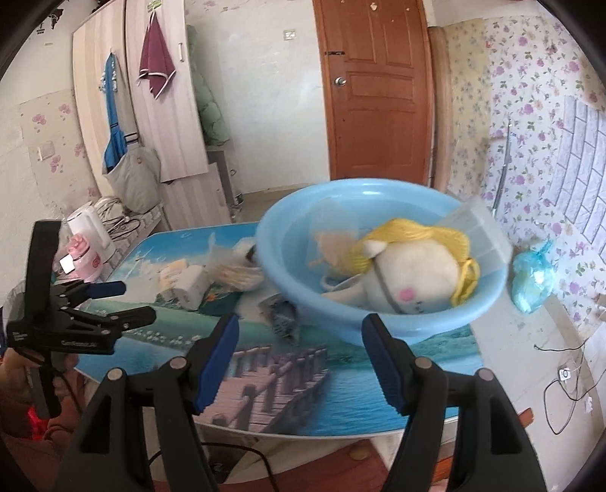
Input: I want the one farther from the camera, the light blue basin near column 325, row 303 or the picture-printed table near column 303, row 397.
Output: the picture-printed table
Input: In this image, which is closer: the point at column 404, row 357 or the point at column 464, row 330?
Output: the point at column 404, row 357
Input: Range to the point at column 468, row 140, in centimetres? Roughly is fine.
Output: 116 centimeters
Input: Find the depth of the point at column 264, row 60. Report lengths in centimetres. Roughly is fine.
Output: 114 centimeters
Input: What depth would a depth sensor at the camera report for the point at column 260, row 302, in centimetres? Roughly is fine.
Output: 27 centimeters
